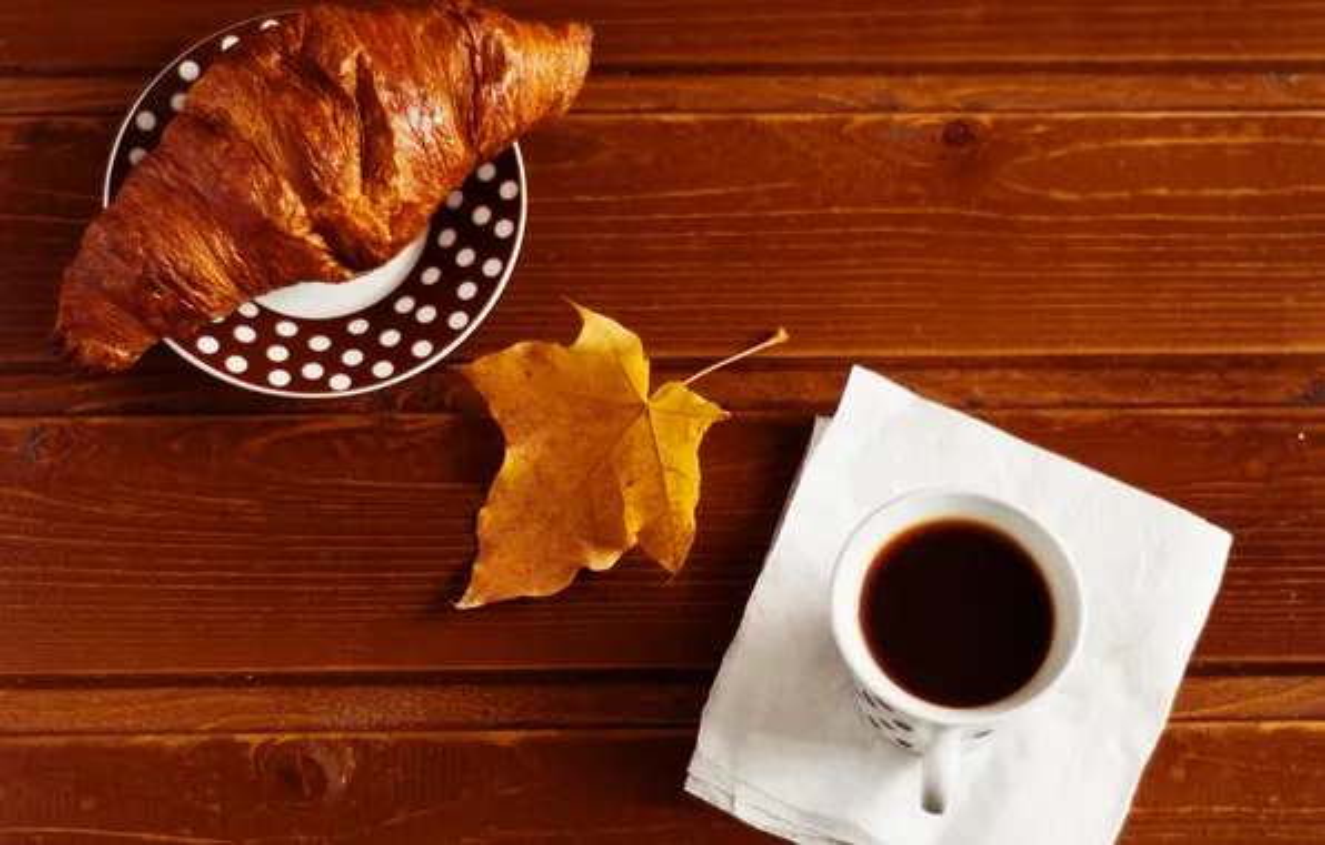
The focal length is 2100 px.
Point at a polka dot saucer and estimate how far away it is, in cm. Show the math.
Location: (352, 310)
Edge pixels: (107, 172), (476, 323)
Apparent span = √((476 − 107)² + (323 − 172)²) = 399 px
Actual span ≈ 13.7 cm
Distance = focal length × actual span ÷ apparent span = 2100 × 13.7 ÷ 399 = 72.1 cm
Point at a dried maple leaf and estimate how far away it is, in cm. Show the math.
Location: (585, 461)
Edge pixels: (525, 594), (639, 339)
Apparent span = √((639 − 525)² + (594 − 339)²) = 279 px
Actual span ≈ 9.5 cm
Distance = focal length × actual span ÷ apparent span = 2100 × 9.5 ÷ 279 = 71.5 cm
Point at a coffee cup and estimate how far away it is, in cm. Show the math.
Location: (952, 623)
Edge pixels: (928, 810), (970, 492)
Apparent span = √((970 − 928)² + (810 − 492)²) = 321 px
Actual span ≈ 10.1 cm
Distance = focal length × actual span ÷ apparent span = 2100 × 10.1 ÷ 321 = 66.1 cm
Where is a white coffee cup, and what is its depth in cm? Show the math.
Location: (905, 706)
Edge pixels: (921, 803), (968, 492)
Apparent span = √((968 − 921)² + (803 − 492)²) = 315 px
Actual span ≈ 9.8 cm
Distance = focal length × actual span ÷ apparent span = 2100 × 9.8 ÷ 315 = 65.3 cm
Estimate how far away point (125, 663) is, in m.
0.721
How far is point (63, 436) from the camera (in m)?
0.733
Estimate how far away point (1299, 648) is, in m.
0.721
